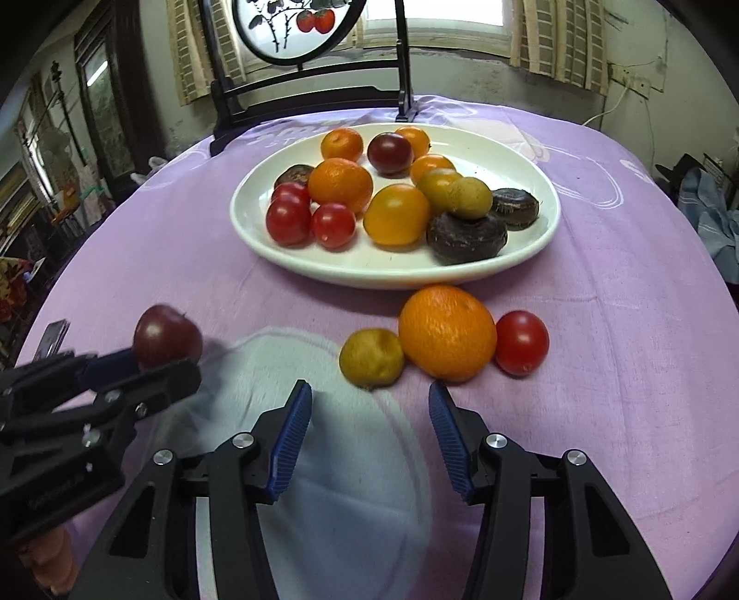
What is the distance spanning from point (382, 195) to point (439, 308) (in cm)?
8.2

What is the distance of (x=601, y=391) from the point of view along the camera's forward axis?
0.364 feet

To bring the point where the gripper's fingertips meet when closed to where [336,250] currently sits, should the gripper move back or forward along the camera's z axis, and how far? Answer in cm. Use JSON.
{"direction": "forward", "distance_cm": 4.7}

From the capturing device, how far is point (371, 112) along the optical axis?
0.388 m

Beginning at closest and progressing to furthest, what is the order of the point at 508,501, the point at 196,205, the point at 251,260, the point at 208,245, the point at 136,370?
the point at 508,501, the point at 136,370, the point at 251,260, the point at 208,245, the point at 196,205

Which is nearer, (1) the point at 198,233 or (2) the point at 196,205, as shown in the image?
(1) the point at 198,233

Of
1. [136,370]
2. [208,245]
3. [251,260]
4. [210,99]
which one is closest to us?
[136,370]

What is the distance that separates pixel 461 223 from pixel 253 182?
0.582 ft

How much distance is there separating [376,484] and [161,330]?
116 mm

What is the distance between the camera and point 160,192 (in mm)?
314

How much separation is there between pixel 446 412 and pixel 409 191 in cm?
12.1

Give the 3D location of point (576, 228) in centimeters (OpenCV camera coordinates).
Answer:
(16.9, -7.1, 18.3)

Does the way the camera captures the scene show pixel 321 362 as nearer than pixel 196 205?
Yes

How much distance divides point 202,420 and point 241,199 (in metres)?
0.161

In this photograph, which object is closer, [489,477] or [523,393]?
[489,477]

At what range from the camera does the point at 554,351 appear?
130 mm

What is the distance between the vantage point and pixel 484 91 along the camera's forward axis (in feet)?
2.311

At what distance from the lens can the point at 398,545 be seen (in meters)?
0.086

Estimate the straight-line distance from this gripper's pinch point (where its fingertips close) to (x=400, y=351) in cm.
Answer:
2.5

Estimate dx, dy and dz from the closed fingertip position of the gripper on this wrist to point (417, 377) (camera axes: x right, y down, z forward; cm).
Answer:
(2.0, -0.7, 0.1)

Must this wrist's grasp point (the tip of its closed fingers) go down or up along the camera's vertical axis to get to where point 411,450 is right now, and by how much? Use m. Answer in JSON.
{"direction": "down", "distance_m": 0.022}

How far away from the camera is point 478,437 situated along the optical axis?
0.264 ft

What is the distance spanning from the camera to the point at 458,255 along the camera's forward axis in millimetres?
144

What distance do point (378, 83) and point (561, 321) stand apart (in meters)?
1.056

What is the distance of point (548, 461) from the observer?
2.74 inches

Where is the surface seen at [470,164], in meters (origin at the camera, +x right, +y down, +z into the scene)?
(0.100, -0.152, 0.246)

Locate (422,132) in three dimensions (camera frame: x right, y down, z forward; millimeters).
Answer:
(50, -180, 236)
